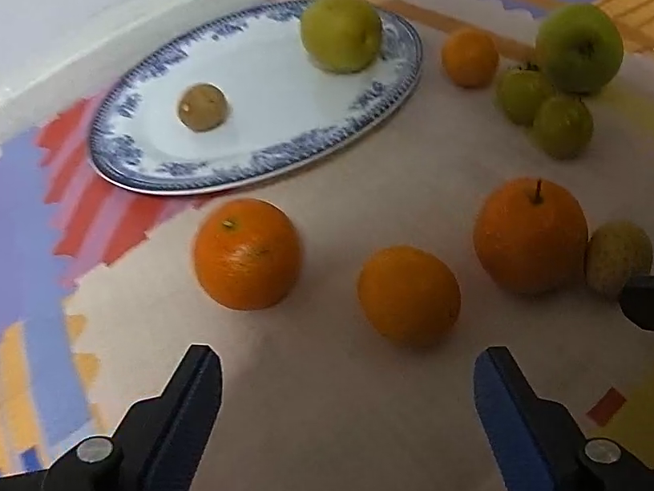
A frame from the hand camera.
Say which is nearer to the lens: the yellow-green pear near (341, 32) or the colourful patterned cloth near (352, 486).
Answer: colourful patterned cloth
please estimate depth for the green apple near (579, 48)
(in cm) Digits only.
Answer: 22.0
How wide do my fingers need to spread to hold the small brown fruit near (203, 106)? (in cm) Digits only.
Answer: 2.8
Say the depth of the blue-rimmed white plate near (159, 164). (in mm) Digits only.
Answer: 252
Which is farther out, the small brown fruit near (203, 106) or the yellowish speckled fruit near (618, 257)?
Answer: small brown fruit
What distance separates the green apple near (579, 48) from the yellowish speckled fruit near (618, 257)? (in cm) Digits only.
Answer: 12.8
